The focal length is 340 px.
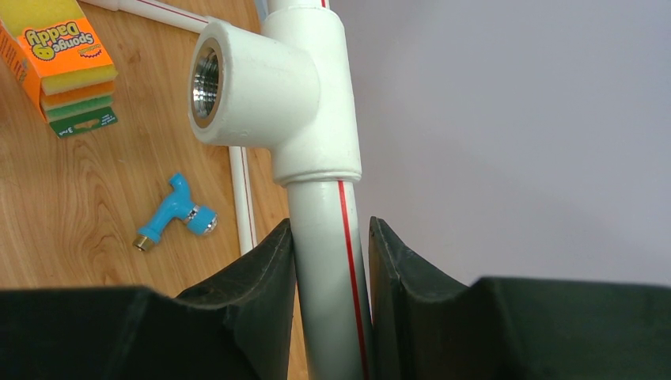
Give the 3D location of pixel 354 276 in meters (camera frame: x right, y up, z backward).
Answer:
(0.008, -0.030, -0.116)

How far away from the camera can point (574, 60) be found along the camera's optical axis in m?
0.37

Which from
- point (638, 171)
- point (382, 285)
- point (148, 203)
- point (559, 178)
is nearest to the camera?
point (382, 285)

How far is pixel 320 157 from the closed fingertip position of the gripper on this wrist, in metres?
0.04

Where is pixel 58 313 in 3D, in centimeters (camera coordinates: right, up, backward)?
(-2.7, -1.2, -3.3)

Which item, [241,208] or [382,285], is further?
[241,208]

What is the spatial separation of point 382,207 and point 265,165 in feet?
0.70

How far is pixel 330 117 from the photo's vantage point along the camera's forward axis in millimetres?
118

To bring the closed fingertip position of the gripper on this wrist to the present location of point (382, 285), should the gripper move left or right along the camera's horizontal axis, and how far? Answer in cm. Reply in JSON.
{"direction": "right", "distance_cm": 2.0}

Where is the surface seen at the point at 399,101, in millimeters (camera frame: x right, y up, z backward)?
(103, 132, -520)

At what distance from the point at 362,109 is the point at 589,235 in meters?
0.36

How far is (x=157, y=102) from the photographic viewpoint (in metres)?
0.47

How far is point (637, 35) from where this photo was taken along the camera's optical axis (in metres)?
0.34

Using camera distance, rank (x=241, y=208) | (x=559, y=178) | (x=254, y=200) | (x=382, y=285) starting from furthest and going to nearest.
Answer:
(x=254, y=200)
(x=241, y=208)
(x=559, y=178)
(x=382, y=285)

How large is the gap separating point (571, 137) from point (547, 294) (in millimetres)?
445

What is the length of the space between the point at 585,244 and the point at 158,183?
0.54 m

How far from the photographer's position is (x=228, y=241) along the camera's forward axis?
50.5 centimetres

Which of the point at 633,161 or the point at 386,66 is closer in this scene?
the point at 633,161

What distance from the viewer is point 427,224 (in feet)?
1.75

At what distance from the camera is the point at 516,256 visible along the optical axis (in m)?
0.46

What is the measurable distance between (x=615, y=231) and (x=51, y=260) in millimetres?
624

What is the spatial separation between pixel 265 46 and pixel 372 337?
10.1cm

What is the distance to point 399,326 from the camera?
7.2 centimetres

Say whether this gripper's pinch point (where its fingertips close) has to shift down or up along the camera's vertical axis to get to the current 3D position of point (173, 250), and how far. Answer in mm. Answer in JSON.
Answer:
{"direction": "down", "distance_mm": 65}

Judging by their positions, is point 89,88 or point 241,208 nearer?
point 89,88

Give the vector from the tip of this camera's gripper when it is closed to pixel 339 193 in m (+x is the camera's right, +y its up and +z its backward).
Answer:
(0.009, 0.016, 0.031)

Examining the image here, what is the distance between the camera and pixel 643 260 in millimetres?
371
